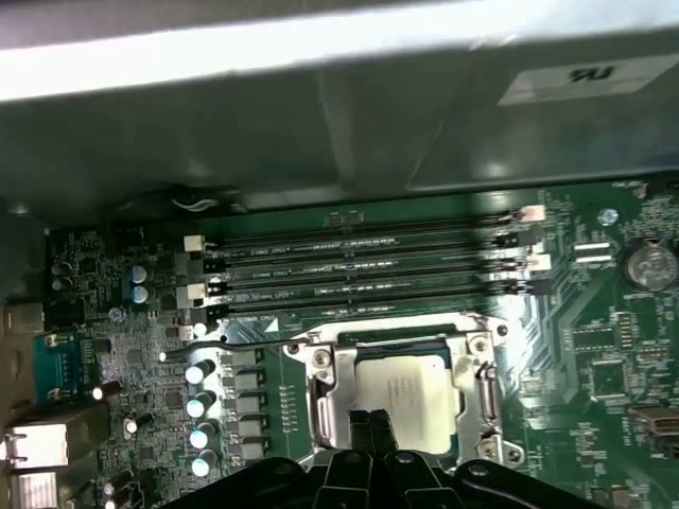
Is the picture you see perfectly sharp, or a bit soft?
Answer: It's a bit soft, so the fine print and tiny parts on the board are hard to make out.
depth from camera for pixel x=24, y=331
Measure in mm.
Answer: 172 mm
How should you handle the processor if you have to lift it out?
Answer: I should release its retention levers first, then hold it gently by the edges and lift straight up without touching the contacts.
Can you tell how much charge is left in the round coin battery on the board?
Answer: No, I can't tell its charge just from looking at it.
